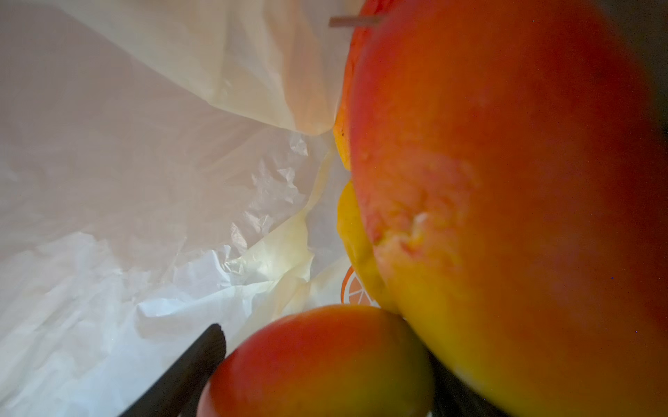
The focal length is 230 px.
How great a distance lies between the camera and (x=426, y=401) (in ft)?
0.220

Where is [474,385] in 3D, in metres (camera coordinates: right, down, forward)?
(0.039, 0.045, 0.061)

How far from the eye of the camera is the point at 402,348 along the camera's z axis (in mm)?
70

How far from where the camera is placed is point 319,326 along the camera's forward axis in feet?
0.245

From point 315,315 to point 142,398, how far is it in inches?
1.89

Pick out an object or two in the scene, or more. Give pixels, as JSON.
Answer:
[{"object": "plastic bag", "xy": [144, 181]}, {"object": "bigger mango", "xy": [506, 181]}, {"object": "small mango", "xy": [317, 360]}, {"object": "yellow fruit", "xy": [356, 238]}]

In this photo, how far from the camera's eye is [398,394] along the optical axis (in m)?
0.063

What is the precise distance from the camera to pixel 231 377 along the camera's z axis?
2.61 inches

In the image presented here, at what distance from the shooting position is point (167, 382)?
6.2 centimetres

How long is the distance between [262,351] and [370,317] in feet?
0.115

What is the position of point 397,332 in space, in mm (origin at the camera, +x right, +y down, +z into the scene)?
(22, 39, 74)

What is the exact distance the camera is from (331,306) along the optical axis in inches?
3.35

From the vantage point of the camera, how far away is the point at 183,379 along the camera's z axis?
2.51 inches
